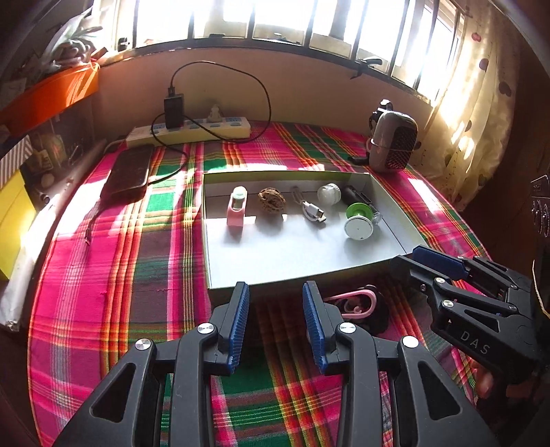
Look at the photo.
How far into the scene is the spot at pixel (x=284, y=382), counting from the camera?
approximately 5.1 in
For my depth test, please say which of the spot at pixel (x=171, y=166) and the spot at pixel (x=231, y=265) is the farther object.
the spot at pixel (x=171, y=166)
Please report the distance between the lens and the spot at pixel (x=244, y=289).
approximately 4.3 in
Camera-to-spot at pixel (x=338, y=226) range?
approximately 9.9 in
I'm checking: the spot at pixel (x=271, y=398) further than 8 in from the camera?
nope
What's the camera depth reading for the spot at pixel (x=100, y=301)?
approximately 5.5 in
